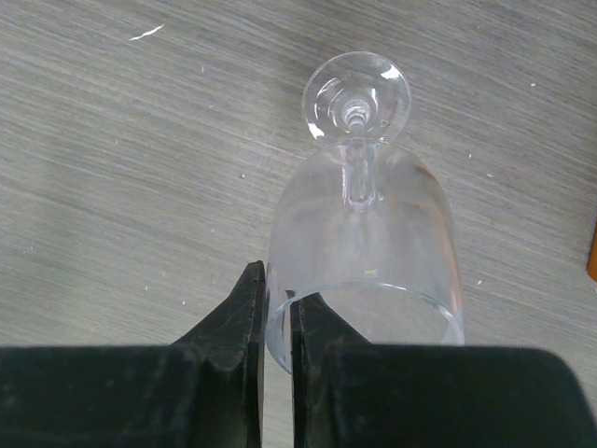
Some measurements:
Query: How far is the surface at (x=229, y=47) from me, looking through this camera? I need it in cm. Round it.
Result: 26cm.
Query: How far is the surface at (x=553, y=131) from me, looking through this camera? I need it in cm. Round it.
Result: 28cm.
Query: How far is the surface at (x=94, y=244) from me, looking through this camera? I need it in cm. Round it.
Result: 33cm.
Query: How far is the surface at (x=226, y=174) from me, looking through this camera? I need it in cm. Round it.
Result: 30cm.
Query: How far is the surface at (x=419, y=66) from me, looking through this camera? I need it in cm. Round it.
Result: 26cm.
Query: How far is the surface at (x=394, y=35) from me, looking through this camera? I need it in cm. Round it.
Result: 26cm.
